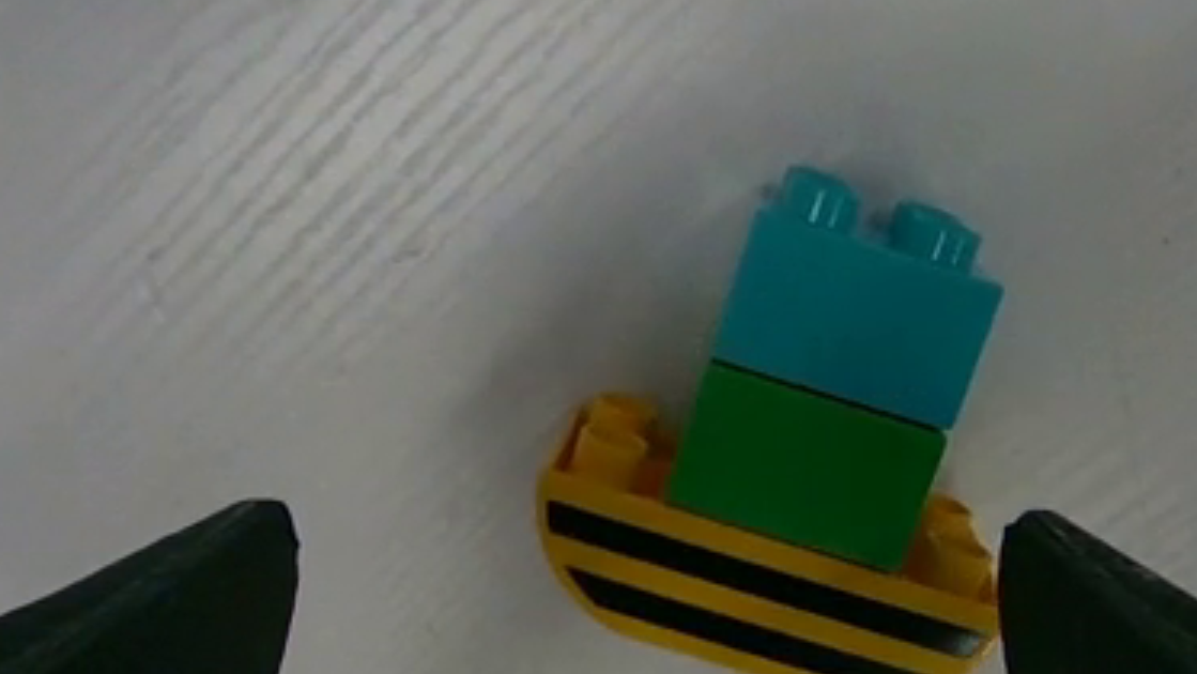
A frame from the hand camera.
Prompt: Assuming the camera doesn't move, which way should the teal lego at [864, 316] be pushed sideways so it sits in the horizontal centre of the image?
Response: left

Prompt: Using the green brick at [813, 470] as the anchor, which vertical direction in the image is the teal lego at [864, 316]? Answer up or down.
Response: up

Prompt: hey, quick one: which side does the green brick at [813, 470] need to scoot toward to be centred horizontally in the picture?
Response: left

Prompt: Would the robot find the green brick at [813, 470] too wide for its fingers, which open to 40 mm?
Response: No

